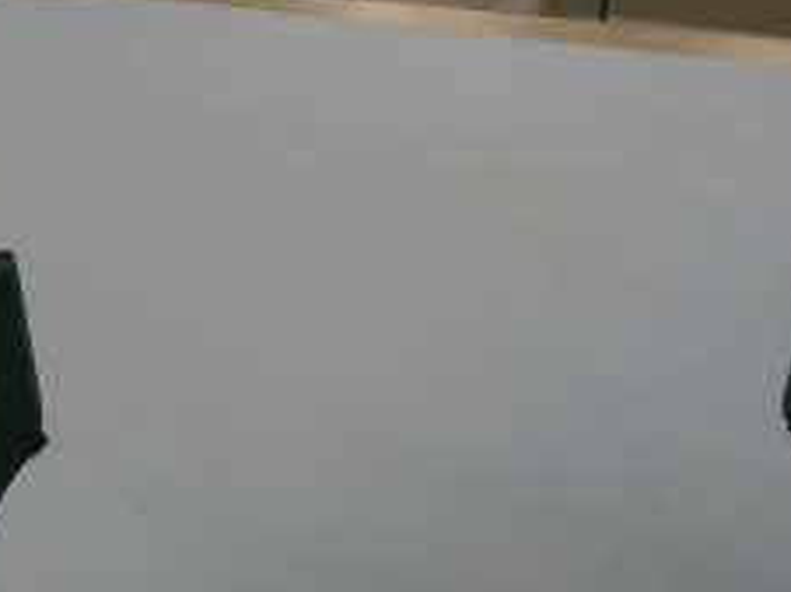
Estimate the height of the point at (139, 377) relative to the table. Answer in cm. Roughly 0.0 cm.
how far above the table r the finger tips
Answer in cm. Roughly 7.3 cm.
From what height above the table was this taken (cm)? Roughly 14.7 cm.
